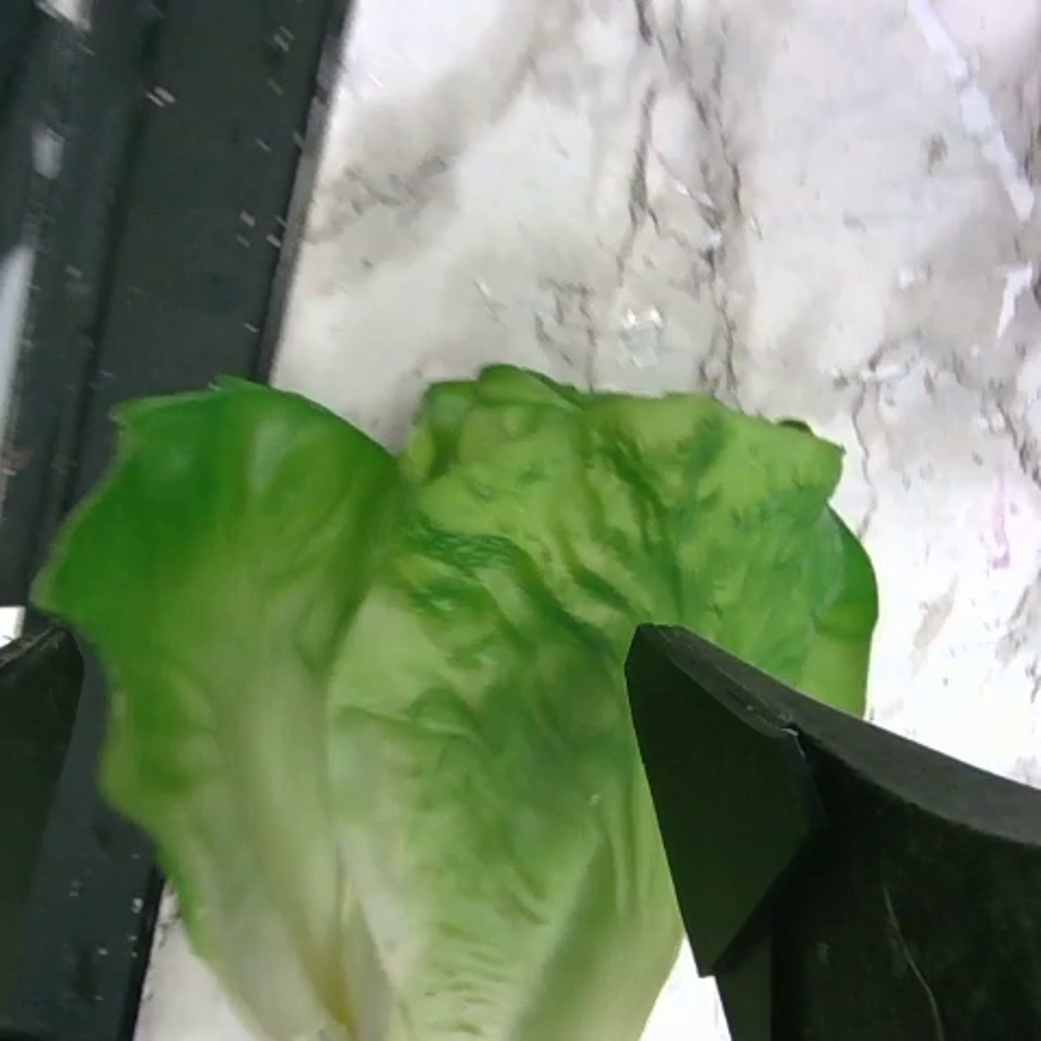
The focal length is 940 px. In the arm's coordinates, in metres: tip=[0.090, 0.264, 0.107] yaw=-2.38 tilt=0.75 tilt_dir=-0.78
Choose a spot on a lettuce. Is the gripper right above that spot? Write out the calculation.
Lettuce: at (354, 608)
Spot straight below the gripper: (358, 622)
Gap right in the picture ≈ -0.001 m
Gap up in the picture ≈ 0.002 m
Picture right, in the arm's axes = (cos(yaw), sin(yaw)) = (cos(-2.38), sin(-2.38)) = (-0.724, -0.690)
Picture up, in the arm's axes = (-sin(yaw), cos(yaw)) = (0.690, -0.724)
Move = gap right × picture right + gap up × picture up = -0.001 × (-0.724, -0.690) + 0.002 × (0.690, -0.724) = (0.002, -0.001) m
Goal = tip + move = (0.090, 0.264) + (0.002, -0.001) = (0.092, 0.263) m
Length of the move = √(0.002² + (-0.001)²) = 0.002 m
Lined up (within 0.02 m)? 0.002 < 0.02, so yes
